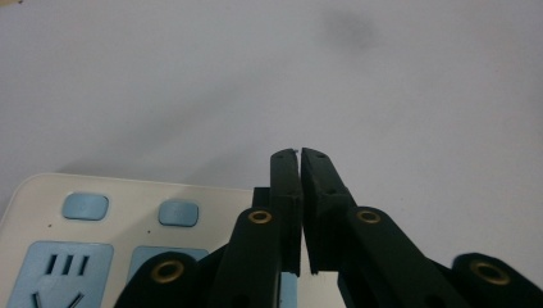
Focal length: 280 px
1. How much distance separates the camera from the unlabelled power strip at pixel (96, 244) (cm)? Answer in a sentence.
From the viewpoint of this photo, the unlabelled power strip at pixel (96, 244) is 12.5 centimeters away.
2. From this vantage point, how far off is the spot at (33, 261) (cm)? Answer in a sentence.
Seen from the camera, the spot at (33, 261) lies at a depth of 11.8 centimeters.
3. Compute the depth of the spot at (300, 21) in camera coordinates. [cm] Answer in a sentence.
In this image, the depth of the spot at (300, 21) is roughly 25.0 centimeters.
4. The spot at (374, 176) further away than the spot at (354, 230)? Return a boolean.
true
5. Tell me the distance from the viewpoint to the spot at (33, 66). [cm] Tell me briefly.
The depth of the spot at (33, 66) is 18.8 centimeters.
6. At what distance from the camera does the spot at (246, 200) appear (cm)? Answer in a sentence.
The range from the camera to the spot at (246, 200) is 14.7 centimeters.
